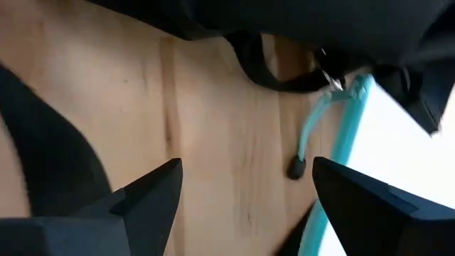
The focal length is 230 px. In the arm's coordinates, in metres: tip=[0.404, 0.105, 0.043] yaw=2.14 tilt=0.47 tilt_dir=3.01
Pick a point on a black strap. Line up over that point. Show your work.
Black strap: at (268, 80)
Where the gripper would land: (218, 154)
Gap right in the picture ≈ 0.038 m
Gap up in the picture ≈ 0.054 m
Picture right, in the arm's axes = (cos(yaw), sin(yaw)) = (cos(2.14), sin(2.14)) = (-0.539, 0.842)
Picture up, in the arm's axes = (-sin(yaw), cos(yaw)) = (-0.842, -0.539)
Move = gap right * picture right + gap up * picture up = 0.038 * (-0.539, 0.842) + 0.054 * (-0.842, -0.539) = (-0.066, 0.003) m
New position = tip + move = (0.404, 0.105) + (-0.066, 0.003) = (0.338, 0.108) m
Distance to move = sqrt((-0.066)^2 + 0.003^2) = 0.066 m
Already lined up (within 0.02 m)? 0.066 >= 0.02, so no
